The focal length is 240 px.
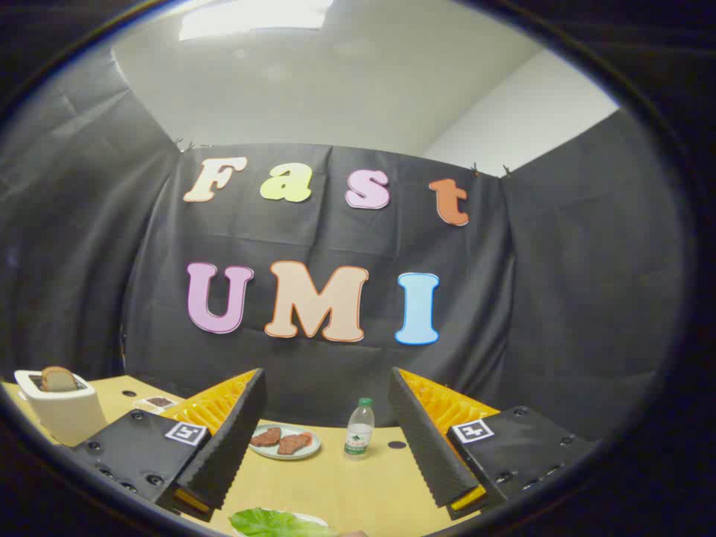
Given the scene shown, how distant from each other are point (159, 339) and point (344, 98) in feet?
7.793

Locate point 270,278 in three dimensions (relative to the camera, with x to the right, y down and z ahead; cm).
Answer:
(-33.2, 4.3, 88.8)

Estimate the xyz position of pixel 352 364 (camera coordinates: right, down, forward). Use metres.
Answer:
(-0.014, 0.395, 0.821)

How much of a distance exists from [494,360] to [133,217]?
1833 millimetres

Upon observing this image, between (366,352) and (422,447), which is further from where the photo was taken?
(366,352)

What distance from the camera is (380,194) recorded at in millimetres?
1041

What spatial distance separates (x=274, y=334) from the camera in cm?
82.6

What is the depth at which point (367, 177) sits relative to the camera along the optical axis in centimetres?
106.0

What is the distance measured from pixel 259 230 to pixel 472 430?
1012 millimetres

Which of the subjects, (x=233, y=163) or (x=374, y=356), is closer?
(x=374, y=356)

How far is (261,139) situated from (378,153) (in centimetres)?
165.2

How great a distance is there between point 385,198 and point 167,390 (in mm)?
1390

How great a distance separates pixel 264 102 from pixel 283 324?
2.177 m

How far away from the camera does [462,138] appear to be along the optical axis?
163.6 cm

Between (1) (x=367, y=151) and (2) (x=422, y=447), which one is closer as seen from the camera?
(2) (x=422, y=447)

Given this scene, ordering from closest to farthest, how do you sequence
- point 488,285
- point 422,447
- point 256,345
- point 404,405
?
1. point 422,447
2. point 404,405
3. point 256,345
4. point 488,285

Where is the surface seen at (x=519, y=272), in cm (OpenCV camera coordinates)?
(75.0, 1.2, 95.4)

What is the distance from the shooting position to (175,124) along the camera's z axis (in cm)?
153.1

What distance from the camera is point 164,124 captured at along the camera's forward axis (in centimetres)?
144.9

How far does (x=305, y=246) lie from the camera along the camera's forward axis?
934mm

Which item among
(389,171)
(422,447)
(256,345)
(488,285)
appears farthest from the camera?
(389,171)

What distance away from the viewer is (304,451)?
1.485 feet

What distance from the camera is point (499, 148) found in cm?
121.4
